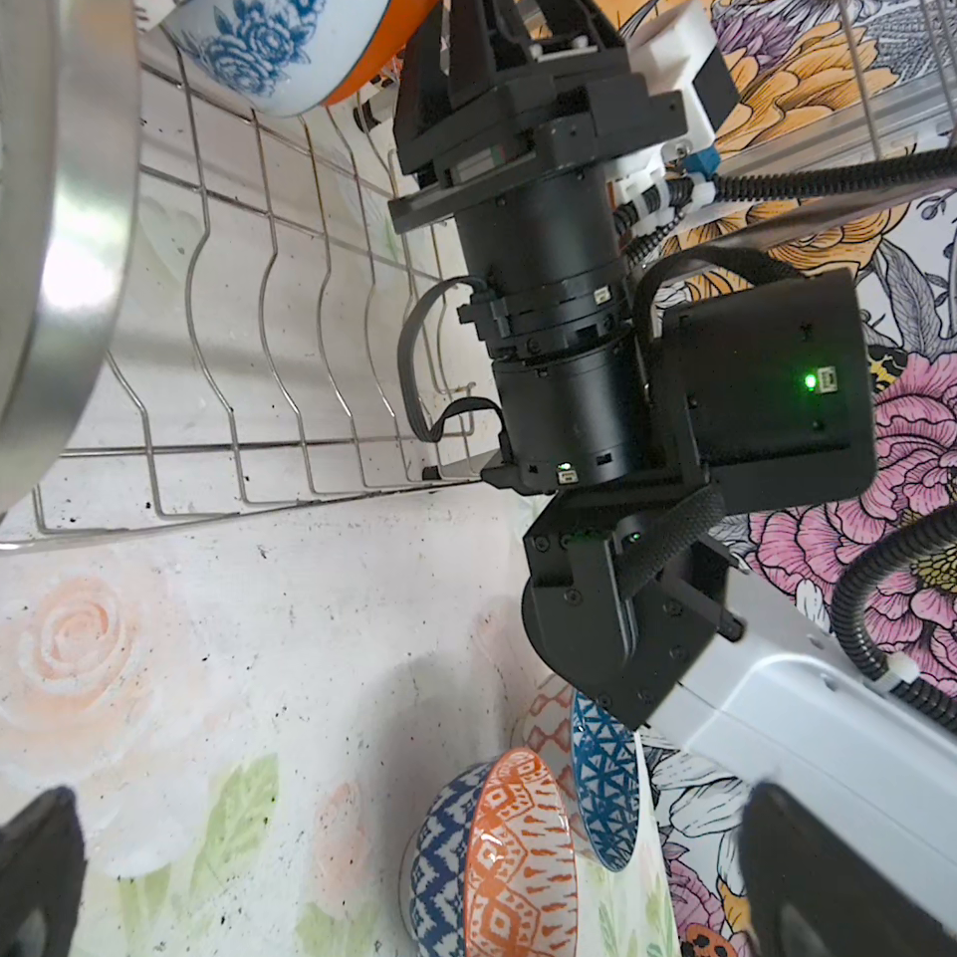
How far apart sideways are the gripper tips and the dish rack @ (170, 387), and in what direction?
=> The lateral offset of the dish rack @ (170, 387) from the gripper fingertips is 0.094 metres to the left.
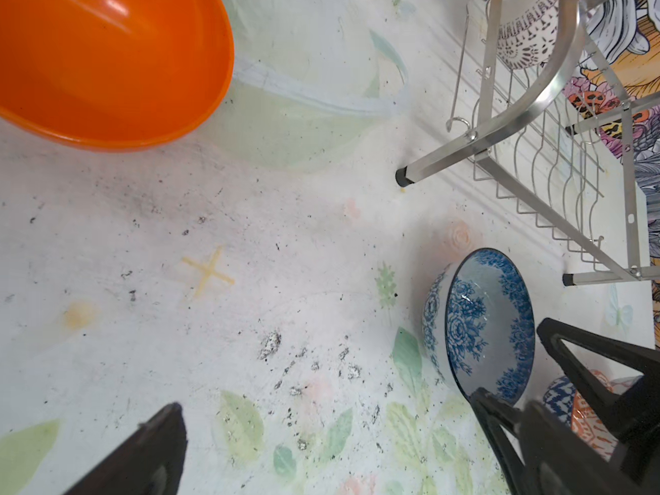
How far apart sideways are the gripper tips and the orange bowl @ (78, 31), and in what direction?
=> The lateral offset of the orange bowl @ (78, 31) from the gripper fingertips is 0.135 metres to the left.
